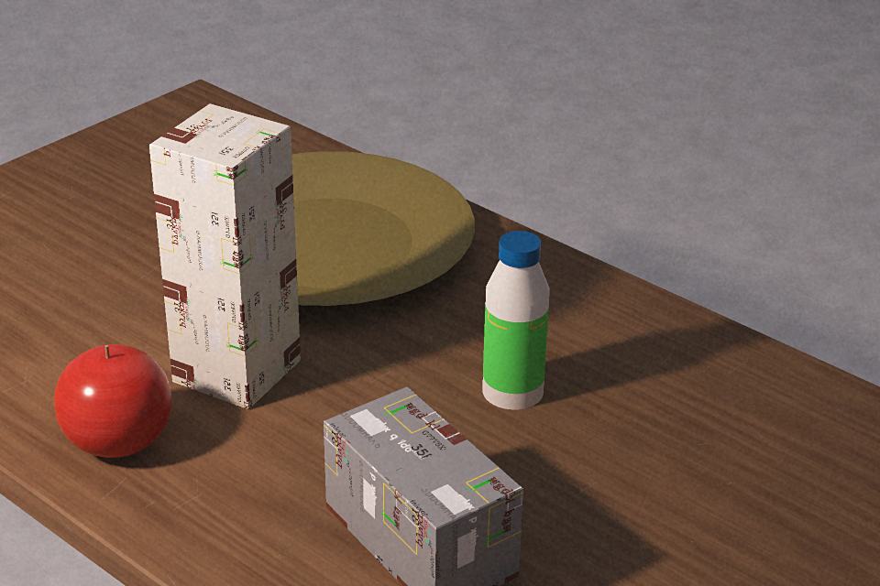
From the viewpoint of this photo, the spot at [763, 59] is 367 centimetres away.
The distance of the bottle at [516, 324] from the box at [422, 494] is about 20 centimetres.
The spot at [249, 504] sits 112 centimetres from the camera.
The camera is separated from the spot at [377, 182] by 147 centimetres.
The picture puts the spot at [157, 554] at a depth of 108 centimetres.
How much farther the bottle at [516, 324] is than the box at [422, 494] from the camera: 16 centimetres.
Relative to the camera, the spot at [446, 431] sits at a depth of 107 centimetres.
